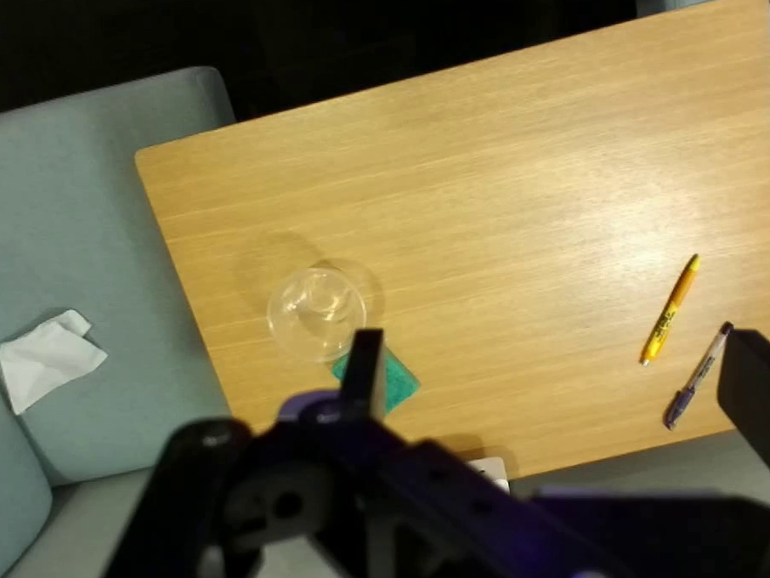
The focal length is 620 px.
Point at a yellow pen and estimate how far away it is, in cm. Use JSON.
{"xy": [661, 330], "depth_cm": 69.2}
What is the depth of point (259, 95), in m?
1.366
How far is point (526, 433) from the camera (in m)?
0.740
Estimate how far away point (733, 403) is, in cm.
15.2
